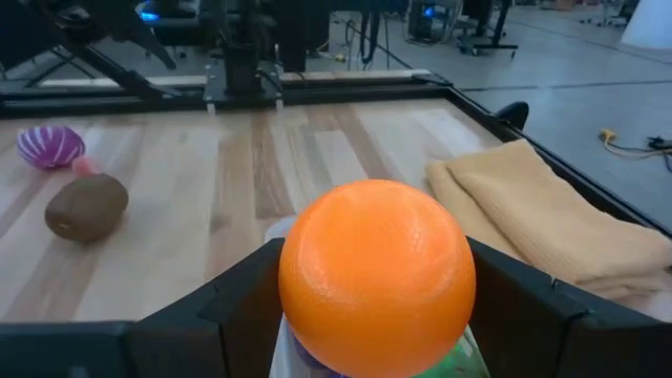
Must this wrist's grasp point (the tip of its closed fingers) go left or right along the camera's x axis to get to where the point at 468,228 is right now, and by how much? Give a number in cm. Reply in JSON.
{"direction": "right", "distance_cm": 11.0}

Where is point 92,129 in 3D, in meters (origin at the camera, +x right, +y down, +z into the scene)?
(-0.347, -0.087, 0.479)

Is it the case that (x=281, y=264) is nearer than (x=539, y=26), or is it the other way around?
(x=281, y=264)

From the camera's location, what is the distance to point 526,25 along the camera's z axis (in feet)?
17.357

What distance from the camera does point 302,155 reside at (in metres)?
0.443

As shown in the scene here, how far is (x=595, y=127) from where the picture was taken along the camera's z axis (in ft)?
8.802

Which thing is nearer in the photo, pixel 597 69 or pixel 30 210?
pixel 30 210

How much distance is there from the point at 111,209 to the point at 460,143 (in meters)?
0.431

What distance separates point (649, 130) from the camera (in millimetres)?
2662

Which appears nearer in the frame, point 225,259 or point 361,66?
point 225,259

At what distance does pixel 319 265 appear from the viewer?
0.243 ft

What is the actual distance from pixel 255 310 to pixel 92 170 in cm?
39.3

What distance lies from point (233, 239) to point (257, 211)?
0.044m

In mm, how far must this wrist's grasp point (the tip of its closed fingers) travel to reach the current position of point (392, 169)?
322

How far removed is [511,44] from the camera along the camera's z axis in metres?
4.523

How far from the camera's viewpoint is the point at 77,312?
0.243 meters

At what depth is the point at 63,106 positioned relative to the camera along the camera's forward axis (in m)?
0.501

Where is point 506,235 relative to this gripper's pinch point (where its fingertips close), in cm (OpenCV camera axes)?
(14.1, 2.1, 19.5)

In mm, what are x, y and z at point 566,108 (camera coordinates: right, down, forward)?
(2014, -728, 2978)

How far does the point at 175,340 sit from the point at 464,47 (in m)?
4.959

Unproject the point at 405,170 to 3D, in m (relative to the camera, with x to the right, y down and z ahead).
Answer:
(0.085, -0.026, 0.424)

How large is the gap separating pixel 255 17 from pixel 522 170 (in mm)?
409

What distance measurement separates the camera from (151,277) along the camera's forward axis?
272mm

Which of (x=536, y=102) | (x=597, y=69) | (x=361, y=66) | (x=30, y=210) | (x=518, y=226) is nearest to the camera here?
(x=518, y=226)

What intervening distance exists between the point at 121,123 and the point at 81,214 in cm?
27.2

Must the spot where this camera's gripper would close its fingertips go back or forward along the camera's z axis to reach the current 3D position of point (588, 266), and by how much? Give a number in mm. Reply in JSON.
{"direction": "forward", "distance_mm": 139}

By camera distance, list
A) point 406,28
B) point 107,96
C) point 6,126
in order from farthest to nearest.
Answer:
point 406,28 → point 107,96 → point 6,126
